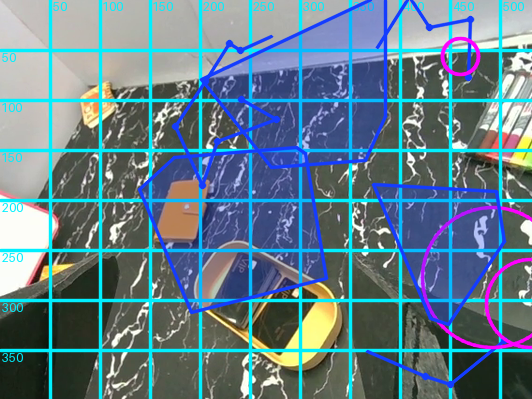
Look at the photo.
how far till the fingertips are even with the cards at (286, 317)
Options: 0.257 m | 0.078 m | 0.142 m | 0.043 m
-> 0.142 m
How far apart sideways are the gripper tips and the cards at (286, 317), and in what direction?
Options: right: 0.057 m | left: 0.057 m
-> right: 0.057 m
